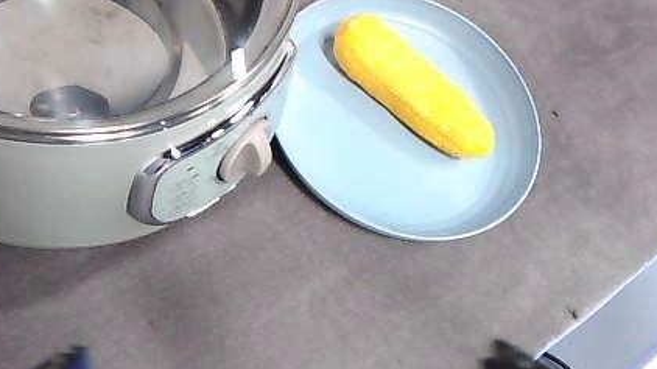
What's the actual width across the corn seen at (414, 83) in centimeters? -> 4.6 centimetres
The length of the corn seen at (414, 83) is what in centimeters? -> 13.9 centimetres
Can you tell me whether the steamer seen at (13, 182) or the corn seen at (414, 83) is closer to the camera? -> The steamer
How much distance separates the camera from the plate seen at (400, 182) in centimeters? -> 47.5 centimetres
